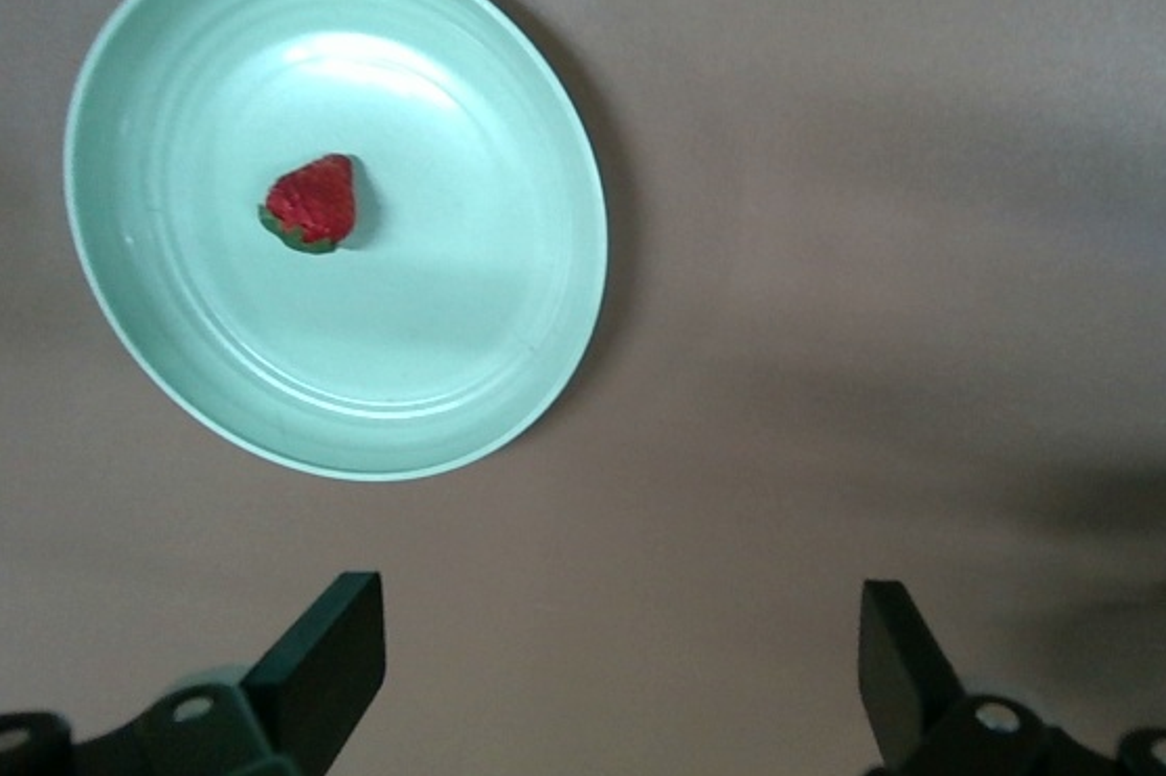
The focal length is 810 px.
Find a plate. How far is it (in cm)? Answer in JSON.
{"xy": [390, 356], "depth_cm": 32.3}
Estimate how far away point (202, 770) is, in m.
0.090
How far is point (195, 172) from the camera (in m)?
0.306
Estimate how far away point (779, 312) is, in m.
0.309
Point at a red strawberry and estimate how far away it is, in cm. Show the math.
Position in the image: (306, 210)
Edge pixels: (307, 164), (307, 252)
Apparent size = 252 - 164 = 88 px
Actual size ≈ 3.2 cm
Distance = focal length · actual size / apparent size = 810 · 3.2 / 88 = 29.5 cm
